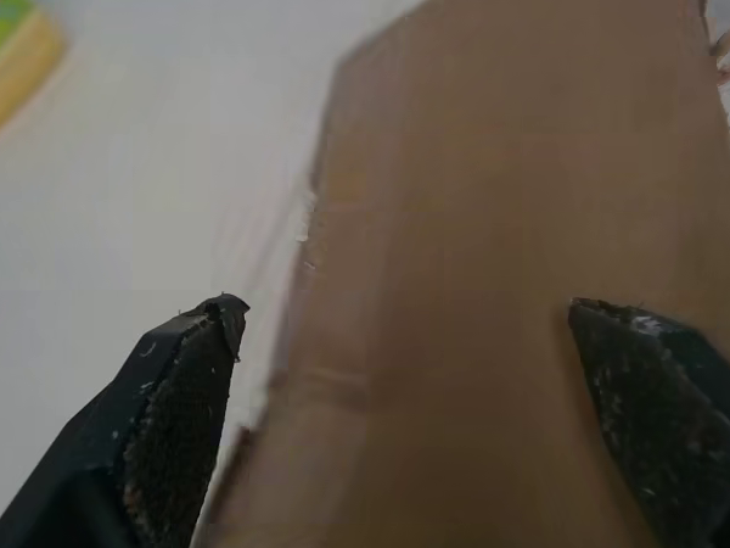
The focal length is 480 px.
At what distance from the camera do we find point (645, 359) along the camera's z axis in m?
0.074

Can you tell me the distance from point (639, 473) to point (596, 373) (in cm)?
1.9

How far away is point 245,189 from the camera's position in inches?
10.84

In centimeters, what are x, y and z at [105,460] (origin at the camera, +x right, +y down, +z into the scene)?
(-3.1, 2.2, 5.7)

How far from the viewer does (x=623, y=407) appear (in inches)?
3.15

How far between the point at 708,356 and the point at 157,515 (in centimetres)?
8.1

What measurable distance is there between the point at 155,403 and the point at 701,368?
0.249 ft

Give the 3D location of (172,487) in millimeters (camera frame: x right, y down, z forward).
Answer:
(-28, 31, 69)

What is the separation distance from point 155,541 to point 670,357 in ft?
0.251

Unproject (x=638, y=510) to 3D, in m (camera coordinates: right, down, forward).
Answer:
(0.047, 0.040, 0.081)

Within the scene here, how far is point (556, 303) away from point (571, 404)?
2.3 cm

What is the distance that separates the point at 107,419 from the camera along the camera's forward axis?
6.2 centimetres

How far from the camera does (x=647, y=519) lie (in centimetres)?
7.5

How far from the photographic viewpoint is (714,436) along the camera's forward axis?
61mm

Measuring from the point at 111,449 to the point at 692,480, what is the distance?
0.076 meters

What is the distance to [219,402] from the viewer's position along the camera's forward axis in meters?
0.090

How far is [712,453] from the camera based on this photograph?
0.061 metres

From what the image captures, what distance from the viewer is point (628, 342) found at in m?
0.079
